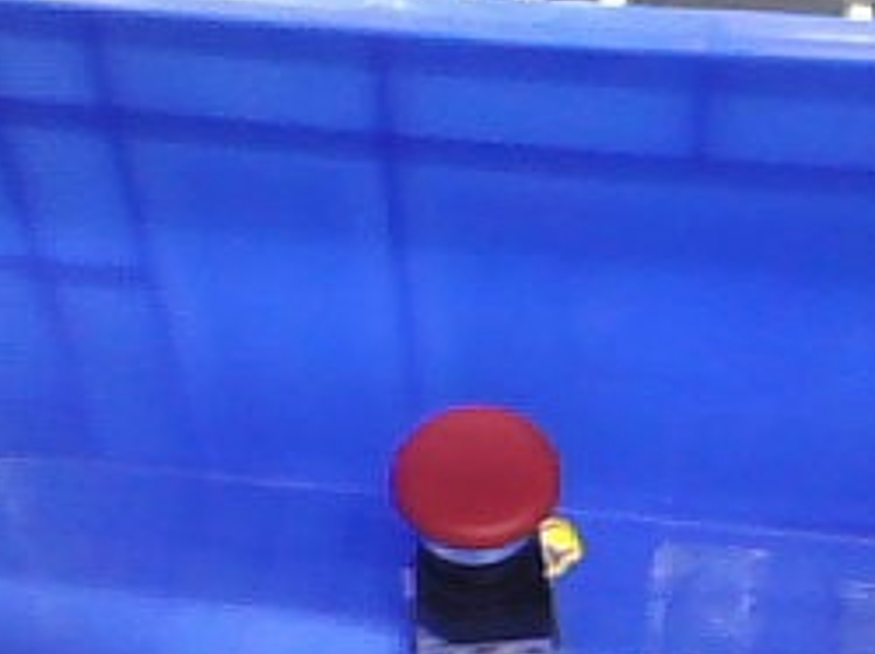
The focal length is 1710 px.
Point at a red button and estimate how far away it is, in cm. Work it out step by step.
Location: (477, 466)
Edge pixels: (393, 477), (558, 477)
Size in the image = 558 - 393 = 165 px
Real size ~ 3.6 cm
Depth = focal length * real size / size in the image = 1710 * 3.6 / 165 = 37.3 cm
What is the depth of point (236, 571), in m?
0.448
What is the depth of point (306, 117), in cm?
37.1
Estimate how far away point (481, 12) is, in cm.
35.2
